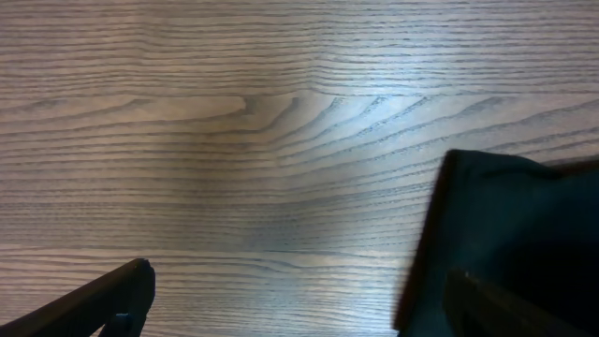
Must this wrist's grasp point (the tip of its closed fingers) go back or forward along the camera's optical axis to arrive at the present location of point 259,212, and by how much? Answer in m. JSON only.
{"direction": "forward", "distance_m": 0.146}

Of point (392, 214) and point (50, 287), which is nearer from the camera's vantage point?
point (392, 214)

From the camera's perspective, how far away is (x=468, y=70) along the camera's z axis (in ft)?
0.712

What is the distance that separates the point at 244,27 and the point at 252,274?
0.629ft

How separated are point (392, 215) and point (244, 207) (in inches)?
4.57

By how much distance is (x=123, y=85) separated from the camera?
9.01 inches

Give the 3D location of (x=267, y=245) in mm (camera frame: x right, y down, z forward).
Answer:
(-27, 62, 246)

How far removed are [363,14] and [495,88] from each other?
0.109 metres

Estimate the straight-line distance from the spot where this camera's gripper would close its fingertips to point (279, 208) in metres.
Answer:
0.145

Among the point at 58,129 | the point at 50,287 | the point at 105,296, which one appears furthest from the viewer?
the point at 50,287

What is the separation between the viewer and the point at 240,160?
0.235 metres

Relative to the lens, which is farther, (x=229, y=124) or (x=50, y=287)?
(x=50, y=287)

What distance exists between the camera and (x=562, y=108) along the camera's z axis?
0.717 feet

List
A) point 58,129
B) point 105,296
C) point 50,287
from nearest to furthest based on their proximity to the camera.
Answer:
point 105,296 < point 58,129 < point 50,287

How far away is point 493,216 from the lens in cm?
22.7

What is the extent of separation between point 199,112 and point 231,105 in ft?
0.083

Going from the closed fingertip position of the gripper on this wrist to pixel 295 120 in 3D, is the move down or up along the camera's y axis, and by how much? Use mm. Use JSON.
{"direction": "up", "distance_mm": 70}

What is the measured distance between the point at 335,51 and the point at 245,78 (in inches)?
2.68

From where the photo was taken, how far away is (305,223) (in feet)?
0.791

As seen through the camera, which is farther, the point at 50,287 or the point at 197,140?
the point at 50,287

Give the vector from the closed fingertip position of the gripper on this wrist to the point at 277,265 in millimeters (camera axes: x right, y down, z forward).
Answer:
(-18, 45, 153)

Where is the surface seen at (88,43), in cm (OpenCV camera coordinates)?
(-15.9, -9.4, 22.5)

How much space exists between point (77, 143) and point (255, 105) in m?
0.146

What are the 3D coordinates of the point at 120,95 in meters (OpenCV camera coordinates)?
(-0.138, -0.057, 0.230)

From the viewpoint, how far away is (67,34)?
0.224 m

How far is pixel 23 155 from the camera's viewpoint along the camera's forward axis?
0.241 metres

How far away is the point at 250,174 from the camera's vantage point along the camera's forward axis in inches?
9.30
